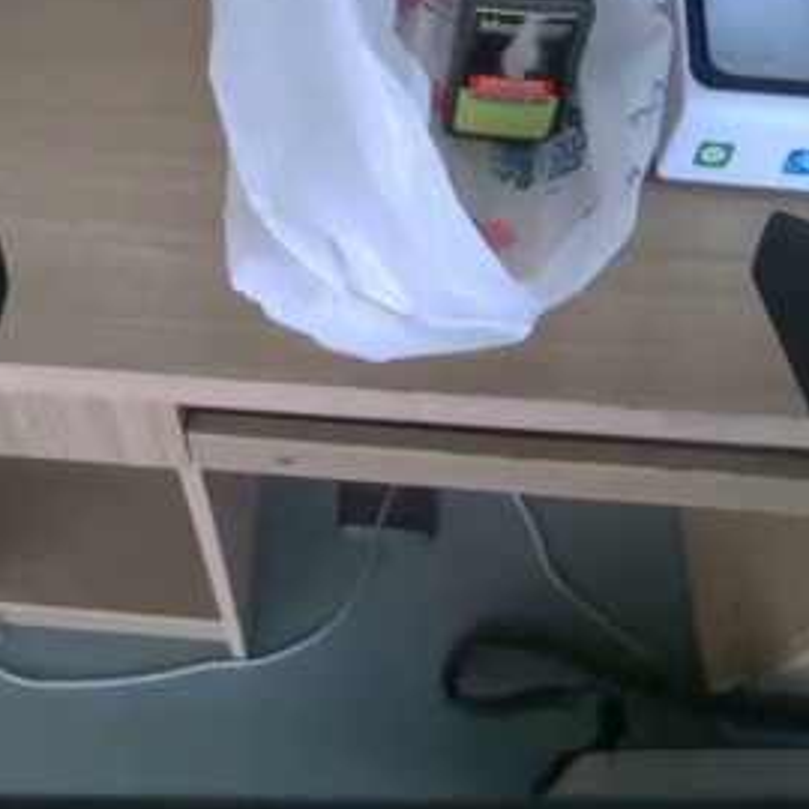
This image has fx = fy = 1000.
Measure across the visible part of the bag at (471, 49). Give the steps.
True span ~ 22.1 cm
Endpoints: (211, 49), (669, 49)
Span in the image = 669 - 211 = 458 px
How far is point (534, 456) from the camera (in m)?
0.541
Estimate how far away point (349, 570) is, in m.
1.135
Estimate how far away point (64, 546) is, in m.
1.036
